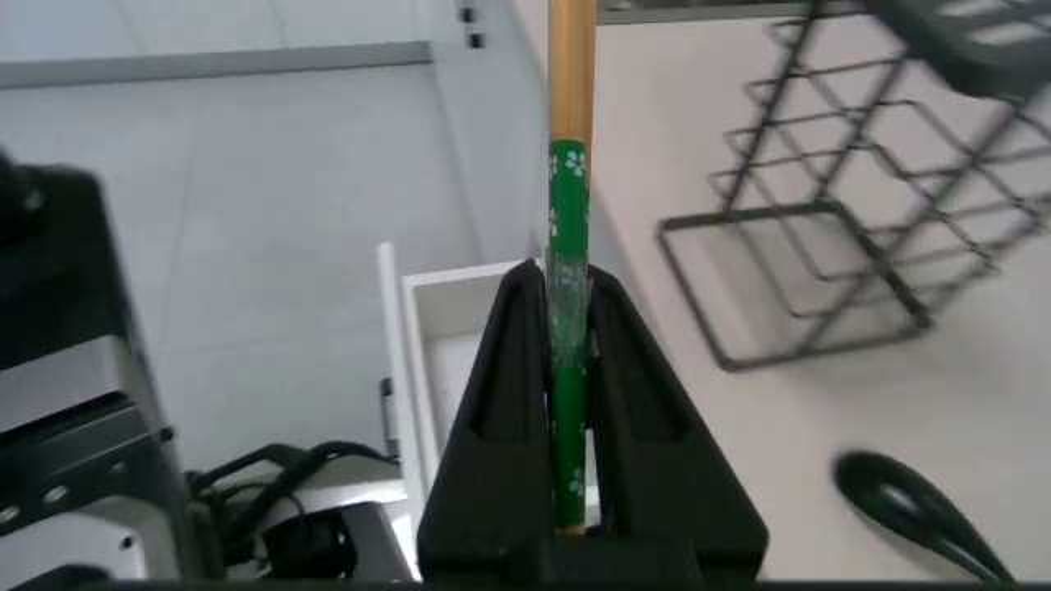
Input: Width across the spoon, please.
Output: 1.2 in
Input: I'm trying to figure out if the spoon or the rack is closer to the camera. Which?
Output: The spoon
